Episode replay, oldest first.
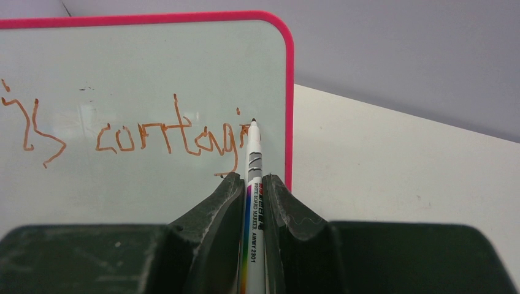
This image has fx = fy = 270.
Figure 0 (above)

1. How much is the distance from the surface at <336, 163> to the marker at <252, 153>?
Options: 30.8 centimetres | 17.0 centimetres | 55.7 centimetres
30.8 centimetres
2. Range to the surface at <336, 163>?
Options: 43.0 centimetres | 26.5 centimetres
43.0 centimetres
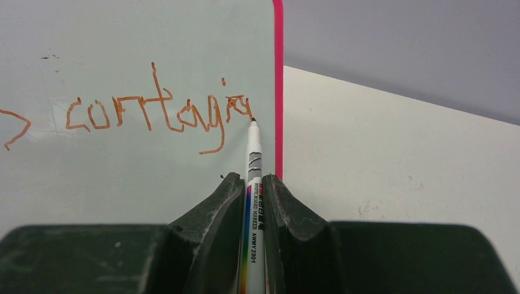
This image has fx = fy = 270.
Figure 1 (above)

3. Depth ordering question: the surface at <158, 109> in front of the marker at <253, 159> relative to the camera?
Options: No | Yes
No
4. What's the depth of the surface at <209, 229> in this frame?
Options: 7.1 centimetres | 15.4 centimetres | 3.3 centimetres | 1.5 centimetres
7.1 centimetres
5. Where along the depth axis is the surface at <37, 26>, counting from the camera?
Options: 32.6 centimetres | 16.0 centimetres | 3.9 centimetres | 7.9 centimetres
16.0 centimetres
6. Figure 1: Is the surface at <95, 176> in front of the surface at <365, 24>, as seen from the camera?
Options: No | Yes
Yes
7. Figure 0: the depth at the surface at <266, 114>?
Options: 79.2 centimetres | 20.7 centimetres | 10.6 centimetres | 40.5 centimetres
20.7 centimetres
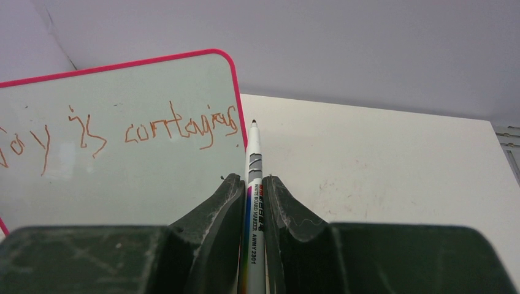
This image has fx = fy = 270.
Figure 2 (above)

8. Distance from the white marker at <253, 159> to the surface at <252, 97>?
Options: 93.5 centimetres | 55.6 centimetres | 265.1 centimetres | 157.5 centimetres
55.6 centimetres
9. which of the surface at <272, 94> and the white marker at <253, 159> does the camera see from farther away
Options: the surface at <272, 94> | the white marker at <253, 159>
the surface at <272, 94>
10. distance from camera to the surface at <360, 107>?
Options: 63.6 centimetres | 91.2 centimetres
63.6 centimetres
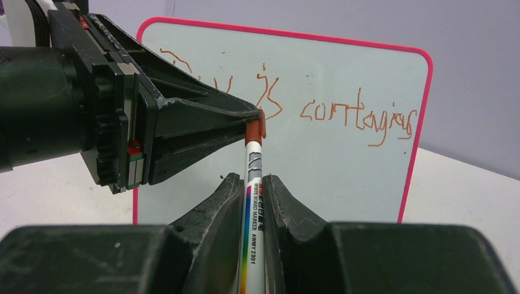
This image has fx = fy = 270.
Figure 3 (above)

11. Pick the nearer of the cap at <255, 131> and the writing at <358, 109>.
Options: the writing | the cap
the cap
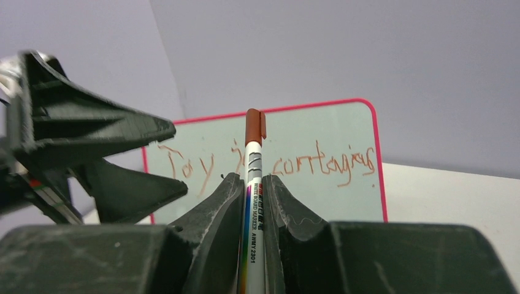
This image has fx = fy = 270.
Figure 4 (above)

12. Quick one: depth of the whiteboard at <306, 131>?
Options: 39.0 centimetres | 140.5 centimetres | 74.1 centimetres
39.0 centimetres
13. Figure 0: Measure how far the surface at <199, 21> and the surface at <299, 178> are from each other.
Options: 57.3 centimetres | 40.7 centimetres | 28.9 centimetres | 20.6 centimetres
28.9 centimetres
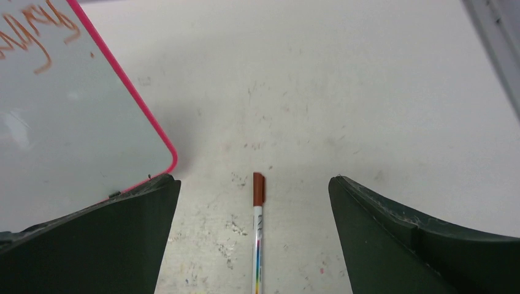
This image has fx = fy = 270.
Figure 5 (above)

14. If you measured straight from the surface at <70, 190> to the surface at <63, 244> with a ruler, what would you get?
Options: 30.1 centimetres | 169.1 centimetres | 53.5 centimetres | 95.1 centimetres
30.1 centimetres
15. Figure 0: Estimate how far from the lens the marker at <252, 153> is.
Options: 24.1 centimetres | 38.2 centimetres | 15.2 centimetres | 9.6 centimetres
15.2 centimetres
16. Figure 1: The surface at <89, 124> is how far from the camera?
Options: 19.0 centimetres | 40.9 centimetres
19.0 centimetres
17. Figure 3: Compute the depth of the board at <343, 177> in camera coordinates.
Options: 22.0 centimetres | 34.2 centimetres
34.2 centimetres
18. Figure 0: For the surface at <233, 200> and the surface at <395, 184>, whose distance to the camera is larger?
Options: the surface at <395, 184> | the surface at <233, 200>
the surface at <395, 184>
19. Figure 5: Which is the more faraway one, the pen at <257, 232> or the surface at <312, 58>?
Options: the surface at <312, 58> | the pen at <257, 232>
the surface at <312, 58>
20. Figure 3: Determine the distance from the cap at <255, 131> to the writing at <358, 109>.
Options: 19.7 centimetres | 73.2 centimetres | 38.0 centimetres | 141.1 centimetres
19.7 centimetres
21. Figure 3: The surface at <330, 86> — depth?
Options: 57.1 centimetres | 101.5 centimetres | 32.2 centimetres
32.2 centimetres
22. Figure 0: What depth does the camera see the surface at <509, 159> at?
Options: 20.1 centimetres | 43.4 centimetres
43.4 centimetres
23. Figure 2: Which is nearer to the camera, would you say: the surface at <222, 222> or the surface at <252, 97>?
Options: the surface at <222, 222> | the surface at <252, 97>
the surface at <222, 222>
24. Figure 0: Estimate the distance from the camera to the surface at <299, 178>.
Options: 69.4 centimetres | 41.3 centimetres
41.3 centimetres
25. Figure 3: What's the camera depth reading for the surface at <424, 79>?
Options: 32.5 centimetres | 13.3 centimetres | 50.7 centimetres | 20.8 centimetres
32.5 centimetres
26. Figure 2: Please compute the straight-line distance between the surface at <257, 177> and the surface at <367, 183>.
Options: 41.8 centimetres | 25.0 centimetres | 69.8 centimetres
41.8 centimetres
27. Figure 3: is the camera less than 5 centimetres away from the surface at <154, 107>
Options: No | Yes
No
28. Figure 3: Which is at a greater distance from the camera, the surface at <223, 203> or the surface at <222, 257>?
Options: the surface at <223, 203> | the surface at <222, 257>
the surface at <223, 203>
